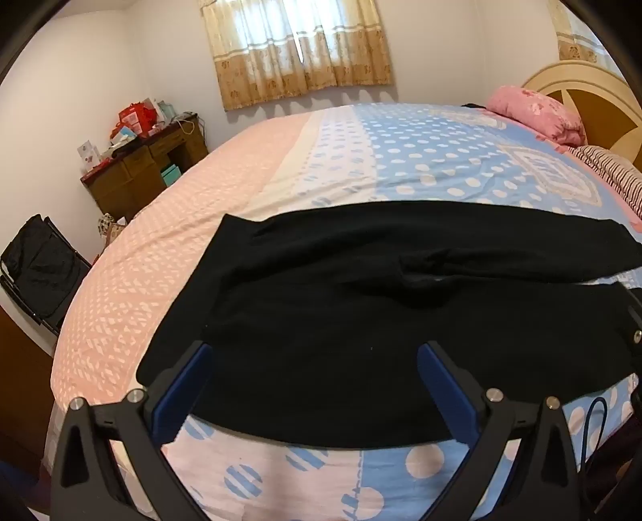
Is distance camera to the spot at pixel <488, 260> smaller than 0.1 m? no
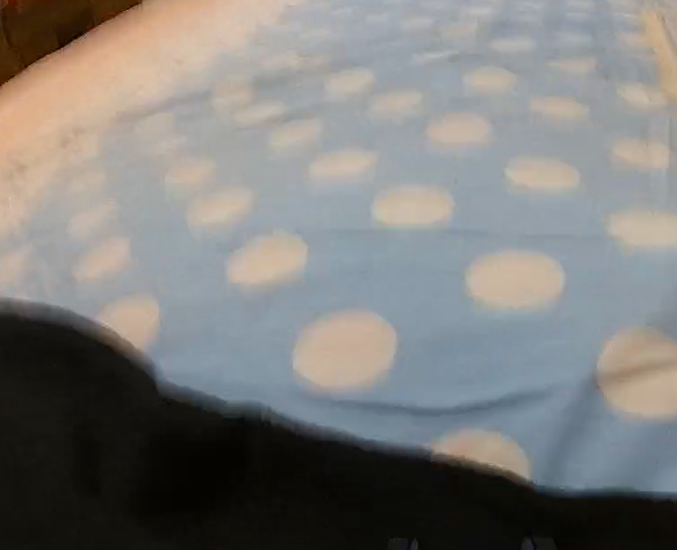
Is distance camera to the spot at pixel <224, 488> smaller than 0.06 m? no
